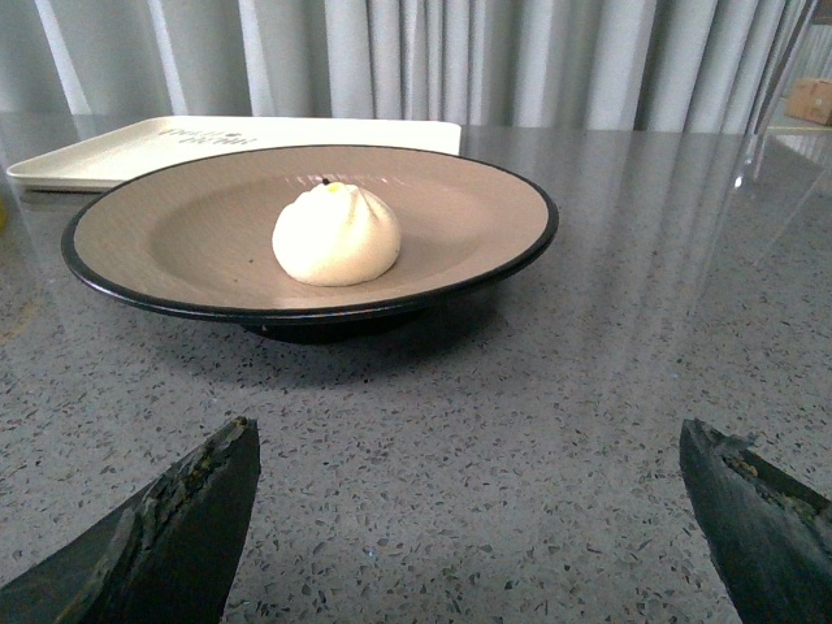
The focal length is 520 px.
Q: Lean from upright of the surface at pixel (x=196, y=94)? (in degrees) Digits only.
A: 2
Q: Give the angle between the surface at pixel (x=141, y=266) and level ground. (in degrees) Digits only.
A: 29
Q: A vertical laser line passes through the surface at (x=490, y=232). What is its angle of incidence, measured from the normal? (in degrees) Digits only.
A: 30
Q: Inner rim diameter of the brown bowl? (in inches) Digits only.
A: 8.0
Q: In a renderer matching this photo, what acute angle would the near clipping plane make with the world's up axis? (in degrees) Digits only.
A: 30
